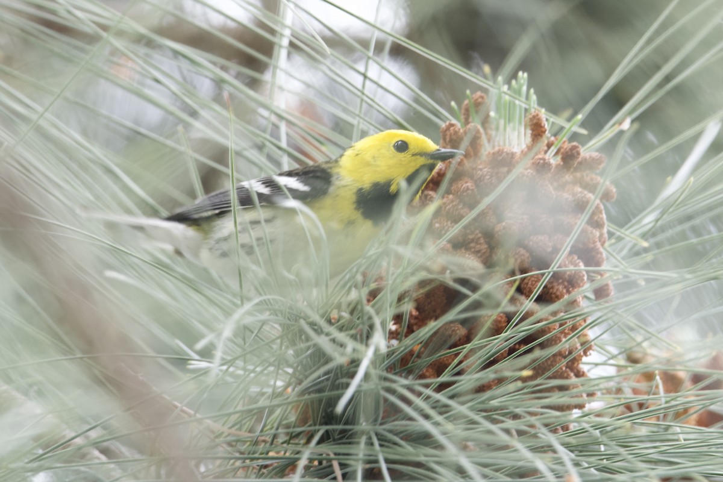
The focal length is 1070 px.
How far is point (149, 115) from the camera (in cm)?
46.1
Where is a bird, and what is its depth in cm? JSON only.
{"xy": [312, 208], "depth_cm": 38.7}
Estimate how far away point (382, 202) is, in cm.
38.5
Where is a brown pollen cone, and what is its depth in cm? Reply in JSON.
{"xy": [514, 255], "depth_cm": 28.9}
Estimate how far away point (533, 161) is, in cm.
29.8
